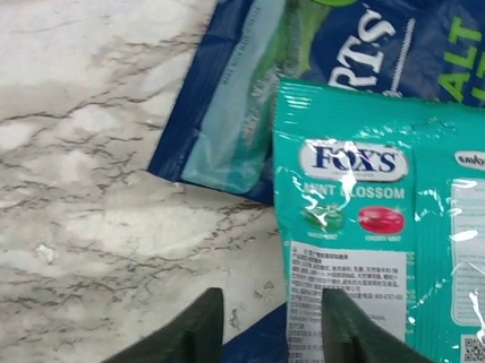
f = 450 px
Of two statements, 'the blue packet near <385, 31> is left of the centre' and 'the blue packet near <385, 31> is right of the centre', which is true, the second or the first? The second
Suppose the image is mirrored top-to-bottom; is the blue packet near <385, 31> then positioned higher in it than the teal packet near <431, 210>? No
